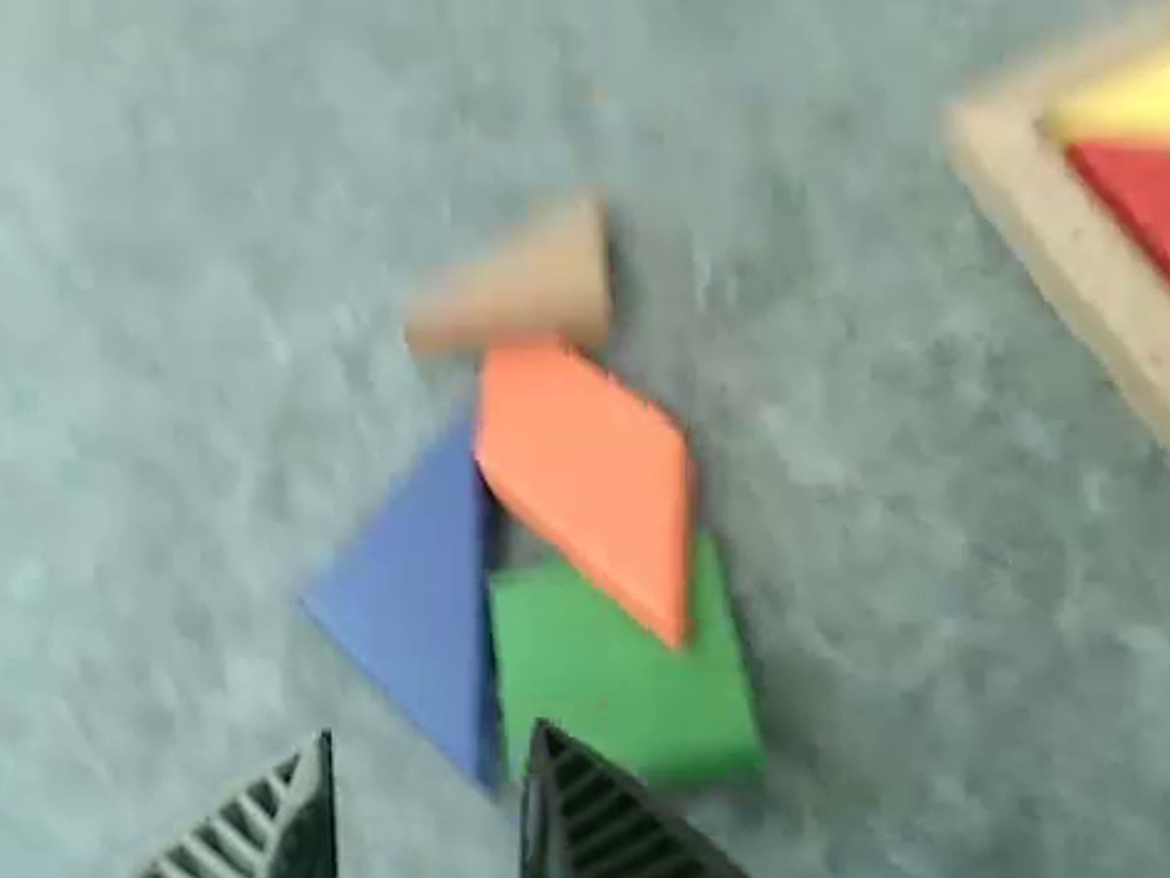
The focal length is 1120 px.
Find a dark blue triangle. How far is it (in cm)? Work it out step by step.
Pixel: (414, 592)
Edges: (303, 602), (488, 600)
Size in pixels = sqrt((488 - 303)^2 + (602 - 600)^2) = 185 px
Physical size: about 3.1 cm
Depth = focal length * physical size / size in pixels = 1120 * 3.1 / 185 = 18.8 cm
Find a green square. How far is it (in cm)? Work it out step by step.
Pixel: (624, 686)
Edges: (494, 690), (741, 652)
Size in pixels = sqrt((741 - 494)^2 + (690 - 652)^2) = 250 px
Physical size: about 3.6 cm
Depth = focal length * physical size / size in pixels = 1120 * 3.6 / 250 = 16.1 cm
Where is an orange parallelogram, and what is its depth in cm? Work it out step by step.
Pixel: (587, 476)
Edges: (548, 540), (662, 409)
Size in pixels = sqrt((662 - 548)^2 + (540 - 409)^2) = 174 px
Physical size: about 2.7 cm
Depth = focal length * physical size / size in pixels = 1120 * 2.7 / 174 = 17.4 cm
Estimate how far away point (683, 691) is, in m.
0.158
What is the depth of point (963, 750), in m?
0.152
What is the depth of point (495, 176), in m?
0.214
